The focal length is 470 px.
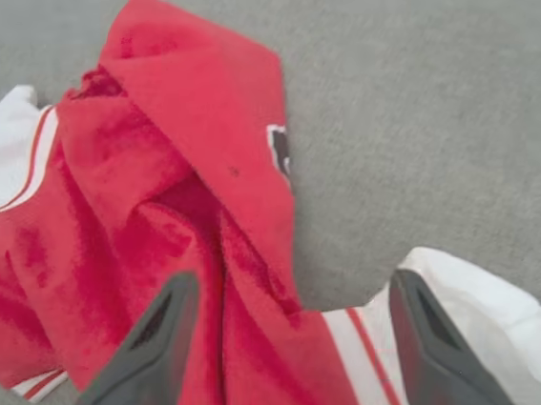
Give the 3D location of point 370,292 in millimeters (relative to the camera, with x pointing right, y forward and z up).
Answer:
(48, 224, -43)

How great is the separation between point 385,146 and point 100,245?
0.504 ft

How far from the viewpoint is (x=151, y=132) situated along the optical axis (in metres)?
0.228

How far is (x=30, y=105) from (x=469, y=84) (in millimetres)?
271

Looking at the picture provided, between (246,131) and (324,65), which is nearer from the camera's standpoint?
(246,131)

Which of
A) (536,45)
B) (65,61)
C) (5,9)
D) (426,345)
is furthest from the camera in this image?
(5,9)

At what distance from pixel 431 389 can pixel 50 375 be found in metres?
0.222

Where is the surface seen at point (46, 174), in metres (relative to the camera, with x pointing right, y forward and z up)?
(-0.113, 0.241, 0.014)

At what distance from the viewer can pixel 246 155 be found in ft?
0.716

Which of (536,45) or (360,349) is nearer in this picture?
(360,349)

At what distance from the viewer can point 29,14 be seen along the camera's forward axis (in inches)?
14.89

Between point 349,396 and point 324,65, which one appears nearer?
point 349,396

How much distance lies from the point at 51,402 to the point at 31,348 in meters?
0.043

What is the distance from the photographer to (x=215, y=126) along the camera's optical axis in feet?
0.724

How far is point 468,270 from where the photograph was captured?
7.43 inches

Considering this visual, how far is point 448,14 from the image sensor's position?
296 millimetres

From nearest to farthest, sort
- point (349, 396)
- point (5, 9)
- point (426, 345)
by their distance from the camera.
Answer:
point (426, 345)
point (349, 396)
point (5, 9)

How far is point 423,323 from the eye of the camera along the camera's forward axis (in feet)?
0.280

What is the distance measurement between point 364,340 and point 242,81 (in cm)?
14.4

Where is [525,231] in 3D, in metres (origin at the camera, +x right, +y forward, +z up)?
(0.122, 0.223, -0.014)

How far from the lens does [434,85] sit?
0.883ft

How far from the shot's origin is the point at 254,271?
20.2 cm

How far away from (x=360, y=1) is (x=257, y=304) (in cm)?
22.3
